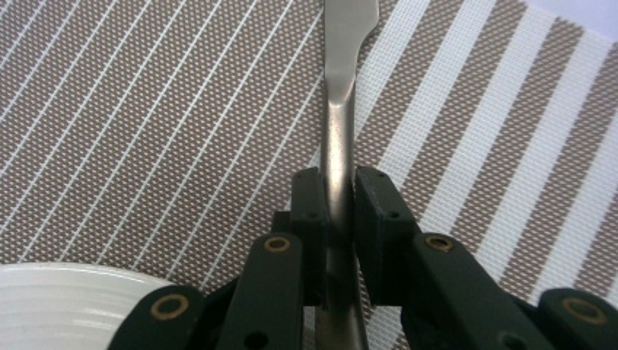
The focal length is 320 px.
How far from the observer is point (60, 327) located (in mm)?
82

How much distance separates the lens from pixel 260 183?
11.6 cm

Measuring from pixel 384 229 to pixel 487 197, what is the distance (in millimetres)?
63

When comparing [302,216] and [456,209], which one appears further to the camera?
[456,209]

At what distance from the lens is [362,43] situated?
0.353 feet

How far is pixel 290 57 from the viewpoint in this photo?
12.2 centimetres

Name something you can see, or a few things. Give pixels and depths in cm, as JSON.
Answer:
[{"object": "brown striped placemat", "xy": [147, 110], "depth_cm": 12.1}]

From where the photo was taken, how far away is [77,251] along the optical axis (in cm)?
11.4

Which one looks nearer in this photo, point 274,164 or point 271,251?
point 271,251

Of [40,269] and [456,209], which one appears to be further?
[456,209]

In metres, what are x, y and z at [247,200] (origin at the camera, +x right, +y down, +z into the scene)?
(-0.022, 0.009, 0.116)

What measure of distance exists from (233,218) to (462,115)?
93mm

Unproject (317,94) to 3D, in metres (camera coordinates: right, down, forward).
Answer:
(0.003, -0.030, 0.120)

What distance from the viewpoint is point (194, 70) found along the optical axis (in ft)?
0.400

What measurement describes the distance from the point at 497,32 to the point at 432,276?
0.109 meters

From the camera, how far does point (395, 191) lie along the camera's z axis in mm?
82

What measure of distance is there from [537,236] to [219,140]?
0.395 feet

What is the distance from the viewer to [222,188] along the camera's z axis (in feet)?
0.382
